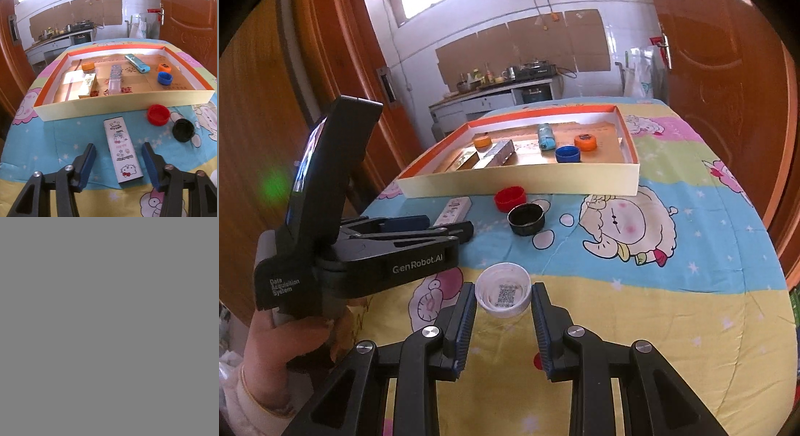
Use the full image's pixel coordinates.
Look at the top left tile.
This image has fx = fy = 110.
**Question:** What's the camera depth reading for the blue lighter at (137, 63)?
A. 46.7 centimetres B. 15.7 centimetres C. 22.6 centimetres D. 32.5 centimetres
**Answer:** C

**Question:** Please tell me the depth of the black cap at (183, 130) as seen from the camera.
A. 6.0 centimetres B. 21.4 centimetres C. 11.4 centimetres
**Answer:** C

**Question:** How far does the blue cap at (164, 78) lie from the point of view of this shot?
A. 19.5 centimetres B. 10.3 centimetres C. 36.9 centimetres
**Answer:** A

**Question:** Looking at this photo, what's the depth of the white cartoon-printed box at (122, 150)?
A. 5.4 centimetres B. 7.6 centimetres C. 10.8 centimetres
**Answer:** C

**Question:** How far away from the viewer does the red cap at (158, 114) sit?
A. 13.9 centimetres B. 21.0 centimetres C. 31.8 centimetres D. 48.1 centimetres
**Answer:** A

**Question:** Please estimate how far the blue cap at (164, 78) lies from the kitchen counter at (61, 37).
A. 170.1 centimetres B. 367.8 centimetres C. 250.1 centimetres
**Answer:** A

